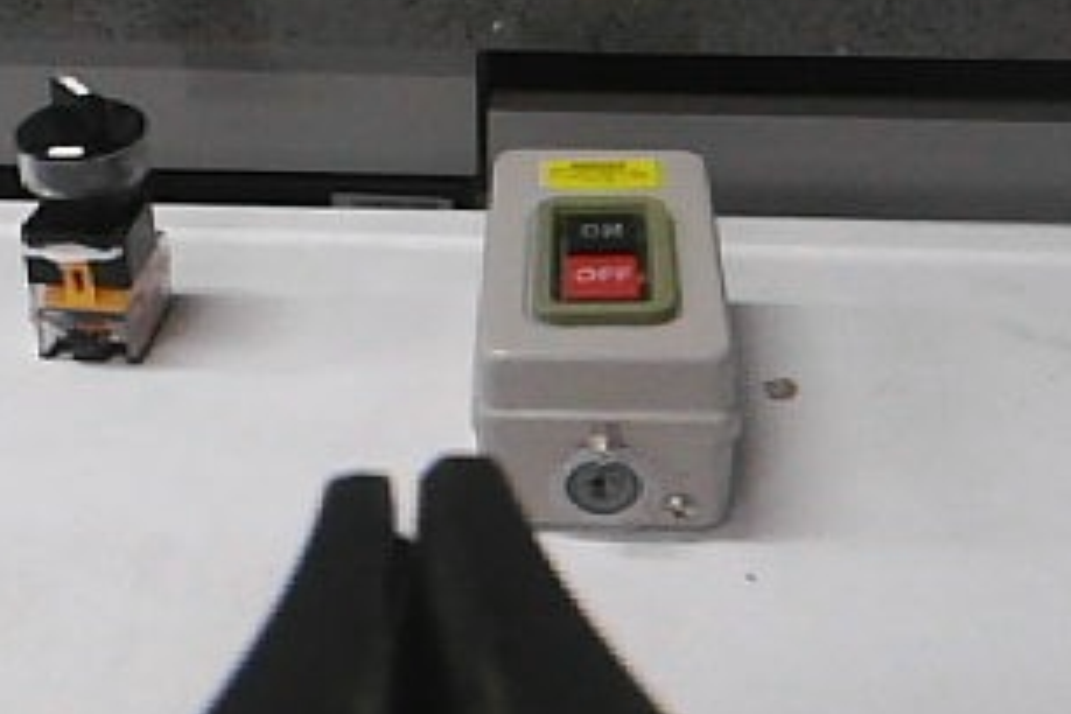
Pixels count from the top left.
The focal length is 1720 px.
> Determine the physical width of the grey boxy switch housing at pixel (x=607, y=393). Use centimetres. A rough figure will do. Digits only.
6
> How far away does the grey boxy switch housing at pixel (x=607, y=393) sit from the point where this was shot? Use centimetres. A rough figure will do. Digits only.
38
